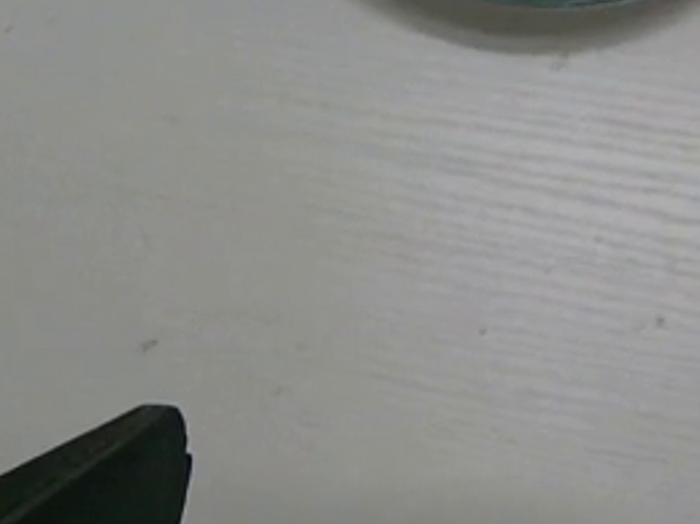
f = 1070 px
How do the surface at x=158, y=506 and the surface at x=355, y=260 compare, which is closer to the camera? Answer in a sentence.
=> The nearer to the camera, of the surface at x=158, y=506 and the surface at x=355, y=260, is the surface at x=158, y=506.
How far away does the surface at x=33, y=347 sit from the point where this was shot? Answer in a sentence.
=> The distance between the lens and the surface at x=33, y=347 is 30.6 centimetres.
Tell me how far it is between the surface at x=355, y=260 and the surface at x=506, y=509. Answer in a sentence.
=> The 3D distance between the surface at x=355, y=260 and the surface at x=506, y=509 comes to 8.1 centimetres.
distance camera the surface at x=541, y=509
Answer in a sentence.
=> The distance between the lens and the surface at x=541, y=509 is 28.2 centimetres.
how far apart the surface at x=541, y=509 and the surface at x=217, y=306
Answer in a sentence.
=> Measured in 3D, the distance from the surface at x=541, y=509 to the surface at x=217, y=306 is 10.5 centimetres.
